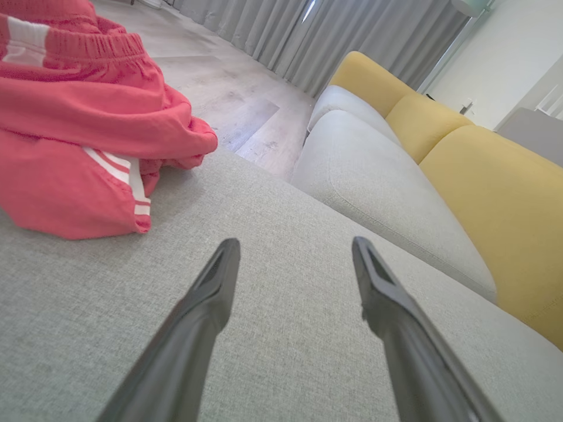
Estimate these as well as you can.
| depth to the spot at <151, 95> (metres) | 0.213 |
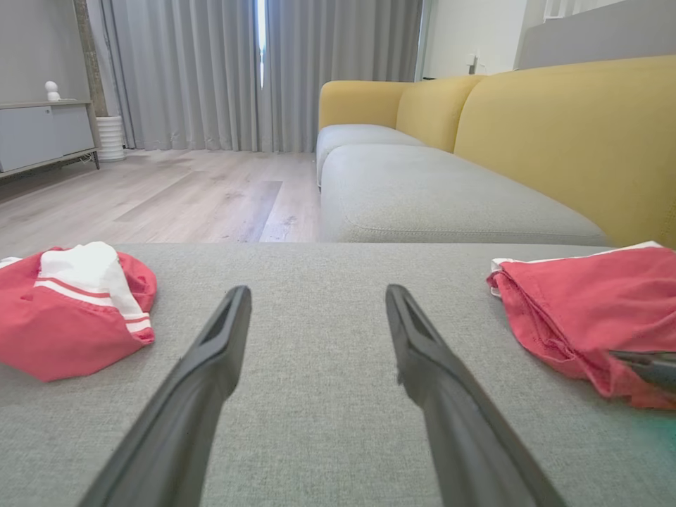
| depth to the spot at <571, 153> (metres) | 0.903 |
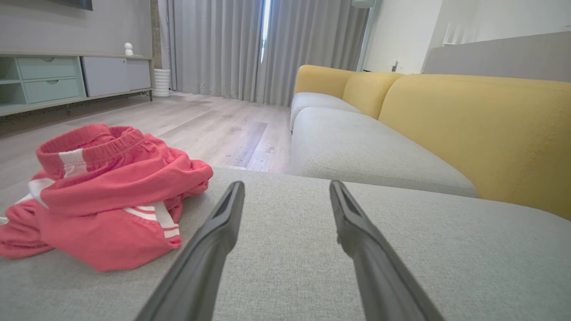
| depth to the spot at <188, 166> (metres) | 0.300 |
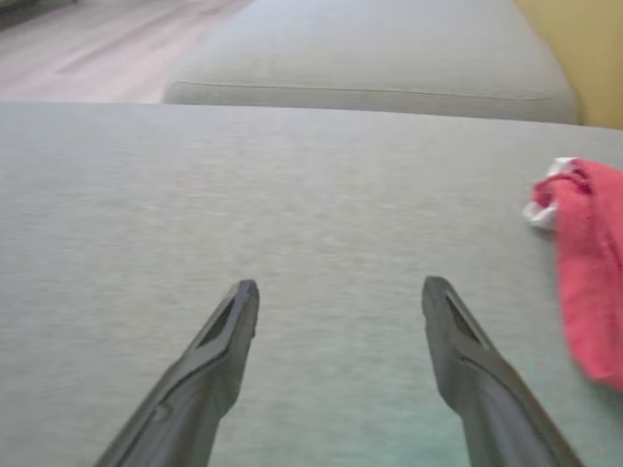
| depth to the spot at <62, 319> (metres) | 0.180 |
